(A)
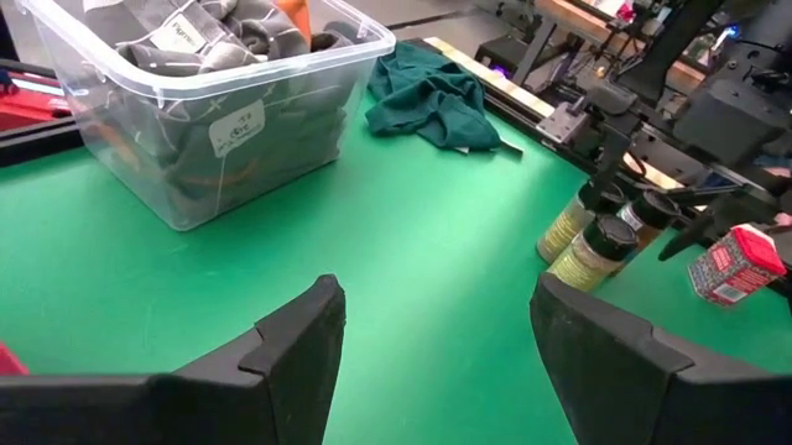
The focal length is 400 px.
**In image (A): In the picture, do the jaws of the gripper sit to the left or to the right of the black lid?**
left

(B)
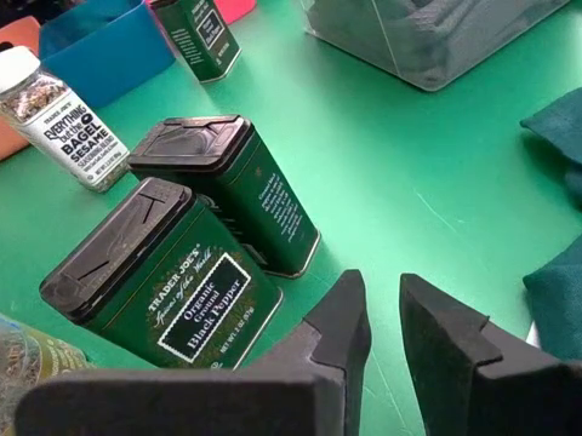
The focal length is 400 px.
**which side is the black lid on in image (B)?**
left

